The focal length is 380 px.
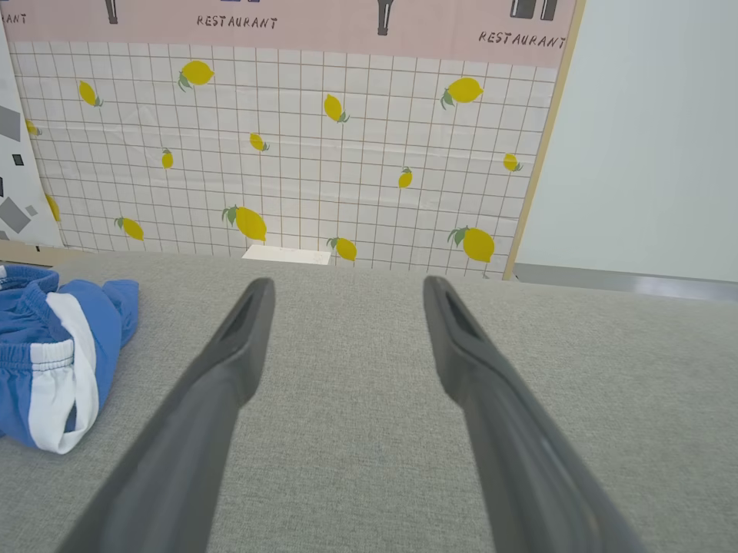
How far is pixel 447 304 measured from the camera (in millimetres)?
96

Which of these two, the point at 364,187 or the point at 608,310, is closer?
the point at 608,310

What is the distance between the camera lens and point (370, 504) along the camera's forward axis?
0.214 meters

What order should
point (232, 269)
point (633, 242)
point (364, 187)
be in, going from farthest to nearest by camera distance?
point (633, 242)
point (364, 187)
point (232, 269)

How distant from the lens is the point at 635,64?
942 mm

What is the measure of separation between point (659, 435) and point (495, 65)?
762 mm

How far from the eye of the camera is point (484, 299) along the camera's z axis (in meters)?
0.429

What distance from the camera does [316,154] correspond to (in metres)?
0.882

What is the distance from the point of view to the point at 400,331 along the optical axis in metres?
0.352

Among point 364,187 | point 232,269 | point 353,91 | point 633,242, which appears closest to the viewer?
point 232,269

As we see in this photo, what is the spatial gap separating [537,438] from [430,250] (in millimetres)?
946

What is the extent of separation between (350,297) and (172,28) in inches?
30.62

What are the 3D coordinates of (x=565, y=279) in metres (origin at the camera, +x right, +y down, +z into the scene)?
(0.615, 0.009, 1.233)

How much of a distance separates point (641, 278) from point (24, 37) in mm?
1814

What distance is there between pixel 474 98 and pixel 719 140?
73.3 cm

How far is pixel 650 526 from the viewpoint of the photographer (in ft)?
0.726

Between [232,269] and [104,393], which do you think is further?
[232,269]

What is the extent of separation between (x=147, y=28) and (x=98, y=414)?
2.867 ft

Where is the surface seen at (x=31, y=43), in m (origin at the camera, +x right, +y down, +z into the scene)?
(-0.791, -0.550, 0.755)

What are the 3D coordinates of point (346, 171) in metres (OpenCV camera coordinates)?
(-0.056, -0.258, 0.902)

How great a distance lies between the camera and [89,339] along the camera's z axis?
242 millimetres

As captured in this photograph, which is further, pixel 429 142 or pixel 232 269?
pixel 429 142

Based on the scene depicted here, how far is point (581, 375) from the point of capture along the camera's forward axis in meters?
0.326
